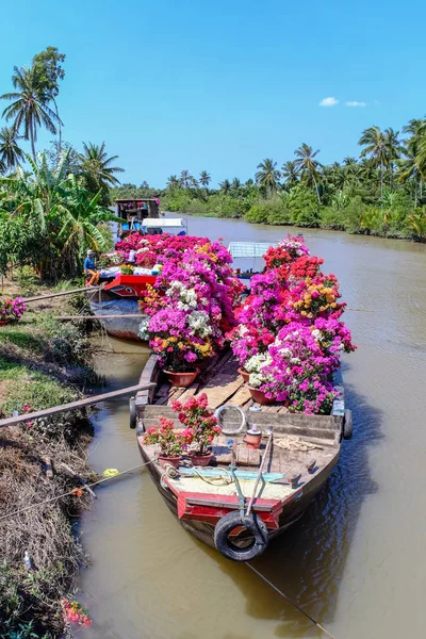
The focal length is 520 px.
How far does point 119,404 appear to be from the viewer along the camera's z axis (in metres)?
9.58

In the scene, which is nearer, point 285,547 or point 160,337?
point 285,547

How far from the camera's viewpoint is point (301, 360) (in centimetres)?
696

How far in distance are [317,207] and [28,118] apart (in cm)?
3370

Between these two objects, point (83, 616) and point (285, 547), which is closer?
point (83, 616)

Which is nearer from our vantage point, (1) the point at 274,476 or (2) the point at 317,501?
(1) the point at 274,476

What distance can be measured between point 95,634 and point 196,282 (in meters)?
5.28

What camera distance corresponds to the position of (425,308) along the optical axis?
1881 centimetres

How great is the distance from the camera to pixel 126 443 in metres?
8.15

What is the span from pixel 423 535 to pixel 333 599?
1.74 metres

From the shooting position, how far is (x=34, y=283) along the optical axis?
1461 cm

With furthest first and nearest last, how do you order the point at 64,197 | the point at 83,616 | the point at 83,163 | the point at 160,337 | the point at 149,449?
the point at 83,163 > the point at 64,197 > the point at 160,337 > the point at 149,449 > the point at 83,616

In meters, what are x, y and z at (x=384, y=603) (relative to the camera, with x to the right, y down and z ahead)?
(1.77, 2.92, 5.38)

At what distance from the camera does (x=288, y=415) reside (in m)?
6.46

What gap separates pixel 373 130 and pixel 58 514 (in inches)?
2149

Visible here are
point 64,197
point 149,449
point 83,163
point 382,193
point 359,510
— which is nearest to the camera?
point 149,449

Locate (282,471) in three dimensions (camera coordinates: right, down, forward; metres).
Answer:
(0.74, 1.61, 5.56)

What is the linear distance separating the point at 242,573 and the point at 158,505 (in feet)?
5.13

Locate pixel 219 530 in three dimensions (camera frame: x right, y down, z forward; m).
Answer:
(0.06, 1.80, 4.45)

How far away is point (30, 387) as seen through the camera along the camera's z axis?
24.1 feet

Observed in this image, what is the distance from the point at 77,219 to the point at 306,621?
40.7ft

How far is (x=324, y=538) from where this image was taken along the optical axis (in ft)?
20.5

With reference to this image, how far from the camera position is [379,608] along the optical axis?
5.31m
